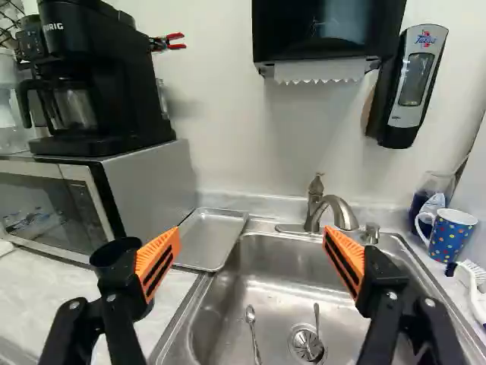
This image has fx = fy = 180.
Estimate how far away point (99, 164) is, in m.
0.383
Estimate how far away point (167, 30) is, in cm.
61.2
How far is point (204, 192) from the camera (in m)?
0.816
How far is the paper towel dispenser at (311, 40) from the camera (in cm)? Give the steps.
True size ≈ 29.9 cm
Edges: (253, 40), (398, 40)
Size in the image = 398 - 253 = 145 px
Distance = focal length · true size / size in the image = 180 · 29.9 / 145 = 37.1 cm
